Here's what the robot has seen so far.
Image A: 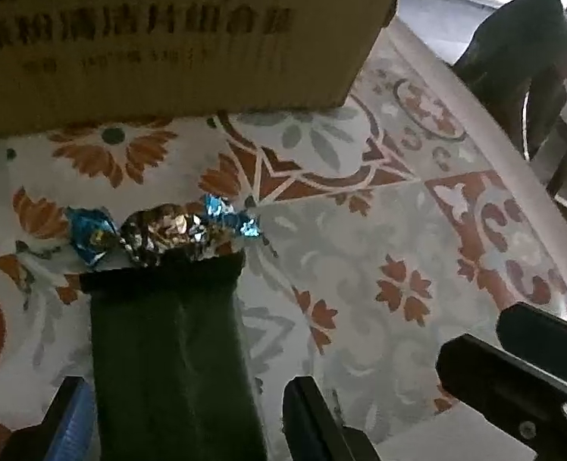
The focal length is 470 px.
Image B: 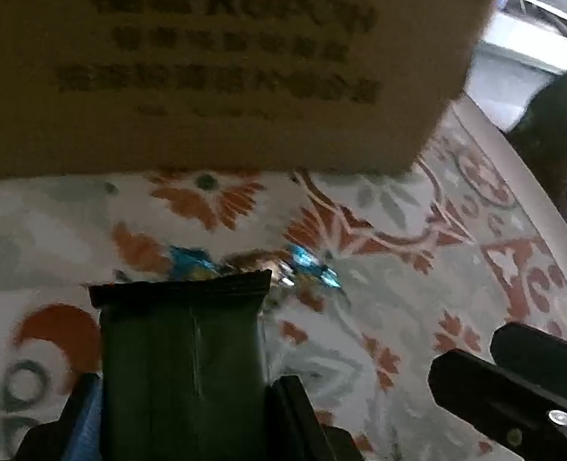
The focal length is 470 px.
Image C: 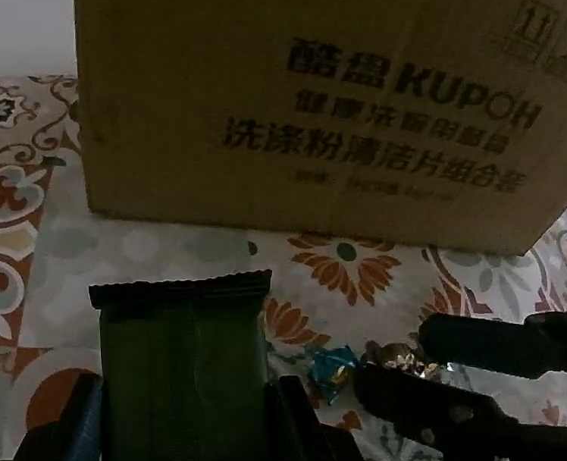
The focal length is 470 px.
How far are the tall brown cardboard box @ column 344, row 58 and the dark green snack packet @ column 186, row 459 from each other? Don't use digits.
one hundred twenty-four millimetres

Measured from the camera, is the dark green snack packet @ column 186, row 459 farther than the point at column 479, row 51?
no

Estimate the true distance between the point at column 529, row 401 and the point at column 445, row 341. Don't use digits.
sixty-six millimetres

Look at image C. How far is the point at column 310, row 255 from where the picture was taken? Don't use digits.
two hundred eight millimetres

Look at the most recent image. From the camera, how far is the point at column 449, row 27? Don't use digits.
one hundred thirty-four millimetres

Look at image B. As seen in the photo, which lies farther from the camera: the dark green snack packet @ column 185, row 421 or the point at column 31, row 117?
the point at column 31, row 117

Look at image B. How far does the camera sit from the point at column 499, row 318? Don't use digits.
two hundred eight millimetres

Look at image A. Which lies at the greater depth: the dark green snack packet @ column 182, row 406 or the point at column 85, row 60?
the point at column 85, row 60

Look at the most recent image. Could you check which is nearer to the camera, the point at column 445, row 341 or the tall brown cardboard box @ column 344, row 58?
the tall brown cardboard box @ column 344, row 58

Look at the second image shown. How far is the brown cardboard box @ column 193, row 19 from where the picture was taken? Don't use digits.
one hundred fifty millimetres

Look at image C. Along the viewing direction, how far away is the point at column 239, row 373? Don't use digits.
one hundred sixteen millimetres

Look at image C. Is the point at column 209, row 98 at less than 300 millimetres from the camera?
yes

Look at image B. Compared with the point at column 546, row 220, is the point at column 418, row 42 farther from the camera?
no

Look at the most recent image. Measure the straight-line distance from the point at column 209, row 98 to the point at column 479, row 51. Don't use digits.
ninety-four millimetres

